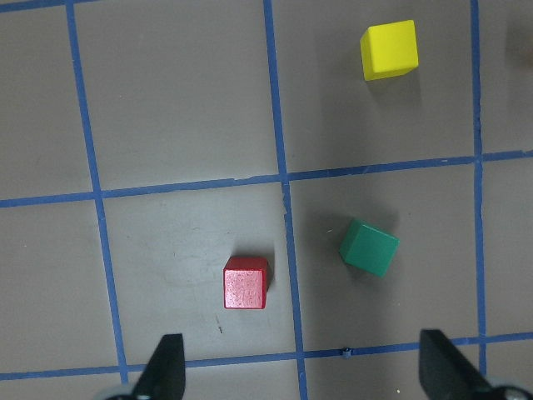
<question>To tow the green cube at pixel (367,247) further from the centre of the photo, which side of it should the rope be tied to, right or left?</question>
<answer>right</answer>
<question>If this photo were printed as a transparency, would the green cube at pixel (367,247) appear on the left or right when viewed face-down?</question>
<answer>left</answer>
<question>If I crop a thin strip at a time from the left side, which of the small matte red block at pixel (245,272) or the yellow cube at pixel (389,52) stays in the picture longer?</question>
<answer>the yellow cube</answer>
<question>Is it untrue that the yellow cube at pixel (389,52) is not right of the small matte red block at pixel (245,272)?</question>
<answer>yes</answer>
